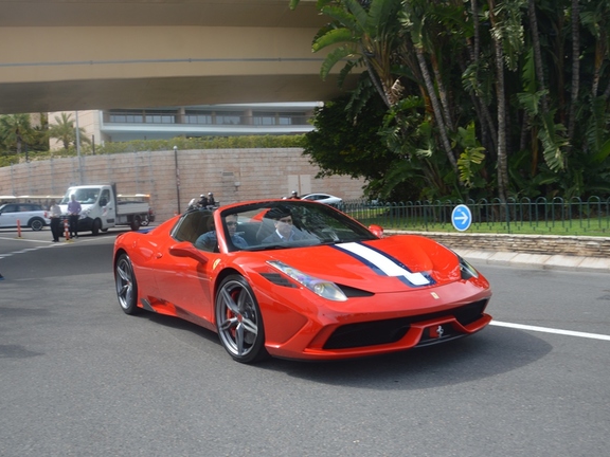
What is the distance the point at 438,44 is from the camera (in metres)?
17.9

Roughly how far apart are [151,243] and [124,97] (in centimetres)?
1598

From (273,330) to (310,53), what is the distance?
16.1 meters

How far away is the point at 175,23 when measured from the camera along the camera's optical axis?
62.1 ft

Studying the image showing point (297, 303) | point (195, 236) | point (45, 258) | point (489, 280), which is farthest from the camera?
point (45, 258)

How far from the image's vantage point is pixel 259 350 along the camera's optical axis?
5404 millimetres

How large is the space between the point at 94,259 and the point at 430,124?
8.82 metres

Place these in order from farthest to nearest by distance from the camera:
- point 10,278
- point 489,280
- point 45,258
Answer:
point 45,258 > point 10,278 > point 489,280

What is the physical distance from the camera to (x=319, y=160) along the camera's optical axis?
24.7 meters

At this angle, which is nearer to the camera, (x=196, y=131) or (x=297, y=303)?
(x=297, y=303)

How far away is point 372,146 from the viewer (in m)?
23.2

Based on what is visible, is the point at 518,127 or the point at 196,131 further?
the point at 196,131

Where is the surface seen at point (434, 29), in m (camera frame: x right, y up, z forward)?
(3.23, 4.96, 17.64)

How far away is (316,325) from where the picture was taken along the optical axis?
4.87 metres

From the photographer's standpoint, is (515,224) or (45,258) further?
(45,258)

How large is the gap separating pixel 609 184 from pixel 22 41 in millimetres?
14824

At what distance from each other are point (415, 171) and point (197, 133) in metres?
53.3

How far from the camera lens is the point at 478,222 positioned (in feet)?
48.7

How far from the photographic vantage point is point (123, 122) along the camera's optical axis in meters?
68.3

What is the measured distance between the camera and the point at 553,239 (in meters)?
12.2

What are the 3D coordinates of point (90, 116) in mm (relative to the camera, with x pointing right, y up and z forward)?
(-20312, 10582, 67373)

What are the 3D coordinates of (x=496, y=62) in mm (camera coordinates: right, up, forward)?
(4379, 3797, 16240)

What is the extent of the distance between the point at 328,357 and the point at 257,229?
72.3 inches
